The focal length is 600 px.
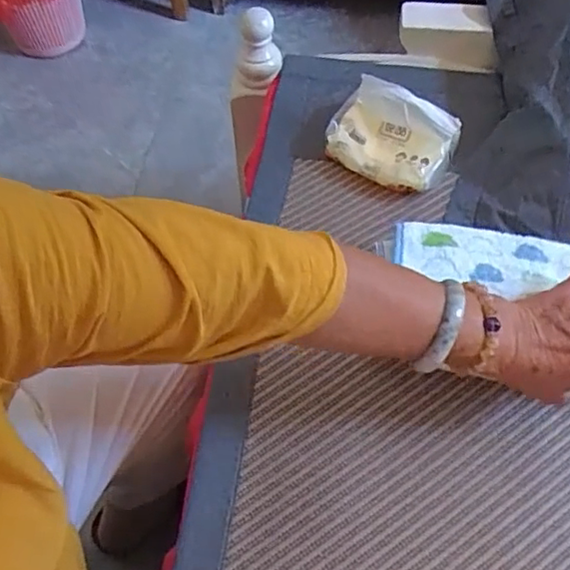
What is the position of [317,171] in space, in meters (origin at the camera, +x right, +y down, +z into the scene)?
(0.037, -0.129, 0.676)

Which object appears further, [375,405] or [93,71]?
[93,71]

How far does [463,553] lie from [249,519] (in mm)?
172

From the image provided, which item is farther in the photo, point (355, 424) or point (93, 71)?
point (93, 71)

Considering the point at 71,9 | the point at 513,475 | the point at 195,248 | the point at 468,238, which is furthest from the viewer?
the point at 71,9

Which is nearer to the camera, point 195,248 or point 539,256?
point 195,248

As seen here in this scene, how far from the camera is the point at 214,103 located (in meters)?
1.39

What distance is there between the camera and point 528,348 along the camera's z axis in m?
0.45

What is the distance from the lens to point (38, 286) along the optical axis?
0.28 metres

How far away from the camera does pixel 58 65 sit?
1.54 metres

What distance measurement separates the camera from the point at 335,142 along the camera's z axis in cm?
65.6

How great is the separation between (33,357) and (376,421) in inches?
12.68

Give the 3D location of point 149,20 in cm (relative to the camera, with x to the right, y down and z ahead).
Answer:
(-36.2, -70.5, 157.7)

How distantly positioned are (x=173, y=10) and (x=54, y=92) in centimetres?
38.8

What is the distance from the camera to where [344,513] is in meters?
0.49

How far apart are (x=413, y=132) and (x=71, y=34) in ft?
3.77

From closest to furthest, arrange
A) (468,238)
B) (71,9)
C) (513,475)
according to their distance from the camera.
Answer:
1. (513,475)
2. (468,238)
3. (71,9)

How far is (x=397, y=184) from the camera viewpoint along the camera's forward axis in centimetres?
63.8

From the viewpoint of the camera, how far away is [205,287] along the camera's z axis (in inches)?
12.91

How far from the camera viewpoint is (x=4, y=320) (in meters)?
0.27

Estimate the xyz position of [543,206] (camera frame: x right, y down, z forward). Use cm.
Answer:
(25.1, -7.7, 58.9)

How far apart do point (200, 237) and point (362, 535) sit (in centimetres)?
29.9

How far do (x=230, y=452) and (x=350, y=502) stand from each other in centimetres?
11.0
